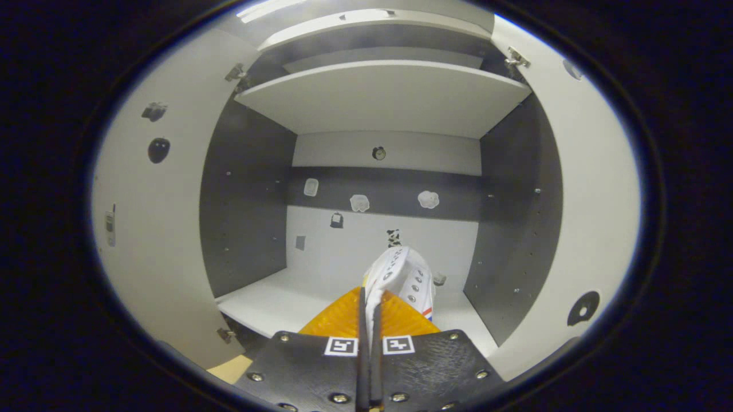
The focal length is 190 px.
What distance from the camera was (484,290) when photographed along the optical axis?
0.942 feet

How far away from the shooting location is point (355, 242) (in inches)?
17.90

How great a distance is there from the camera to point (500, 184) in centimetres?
29.6

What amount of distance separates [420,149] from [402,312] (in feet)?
1.42

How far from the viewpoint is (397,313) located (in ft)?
0.32

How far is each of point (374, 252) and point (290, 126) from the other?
17.63 inches

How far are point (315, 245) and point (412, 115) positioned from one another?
0.44 metres

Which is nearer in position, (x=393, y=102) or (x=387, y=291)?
(x=387, y=291)

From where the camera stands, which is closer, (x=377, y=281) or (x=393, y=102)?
(x=377, y=281)

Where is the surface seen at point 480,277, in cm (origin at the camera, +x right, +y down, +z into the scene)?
(25.1, 16.9, 32.8)

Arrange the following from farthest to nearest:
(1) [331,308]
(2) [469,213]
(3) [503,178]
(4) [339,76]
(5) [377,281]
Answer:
(2) [469,213]
(3) [503,178]
(4) [339,76]
(5) [377,281]
(1) [331,308]

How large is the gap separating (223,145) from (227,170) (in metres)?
0.06

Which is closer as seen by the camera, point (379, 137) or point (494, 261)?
point (494, 261)

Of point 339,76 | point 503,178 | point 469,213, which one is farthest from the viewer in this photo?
point 469,213

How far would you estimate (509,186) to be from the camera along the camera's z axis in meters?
0.26

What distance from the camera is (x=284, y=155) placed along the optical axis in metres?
0.46

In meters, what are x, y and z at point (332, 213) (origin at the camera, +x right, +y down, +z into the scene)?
(-0.091, 0.010, 0.466)

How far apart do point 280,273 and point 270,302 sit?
17.9 centimetres

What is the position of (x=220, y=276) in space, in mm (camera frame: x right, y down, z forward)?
(-294, 150, 252)

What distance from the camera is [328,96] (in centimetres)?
28.9

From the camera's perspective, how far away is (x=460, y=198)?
0.41 meters

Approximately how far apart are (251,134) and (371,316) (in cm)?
44.1

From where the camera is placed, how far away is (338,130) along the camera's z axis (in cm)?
46.8
